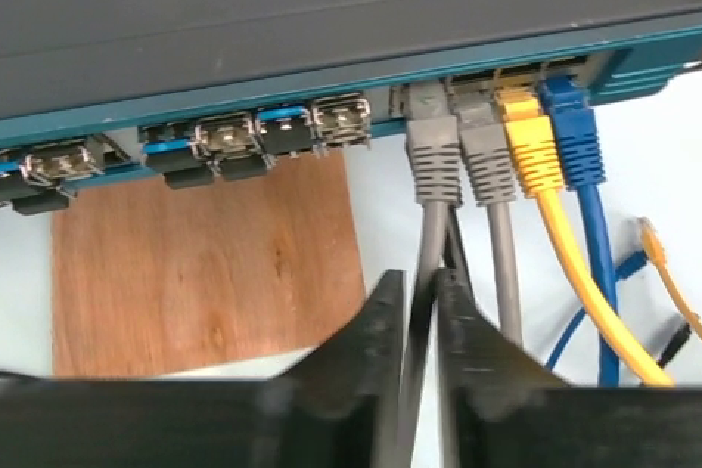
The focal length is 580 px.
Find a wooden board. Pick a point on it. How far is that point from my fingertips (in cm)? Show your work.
Where the fingertips would meet: at (418, 283), depth ≈ 14.9 cm
Wooden board: at (224, 272), depth ≈ 42.2 cm
Forward = object depth - fingertip depth = 42.2 - 14.9 = 27.3 cm
Right of the fingertips ≈ -14.5 cm
Down from the fingertips ≈ 2.5 cm
Distance = √(forward² + right² + down²) = √(27.3² + (-14.5)² + 2.5²) = 31.0 cm
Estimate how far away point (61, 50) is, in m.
0.14
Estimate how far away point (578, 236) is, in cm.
44.9
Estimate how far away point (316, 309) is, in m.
0.42
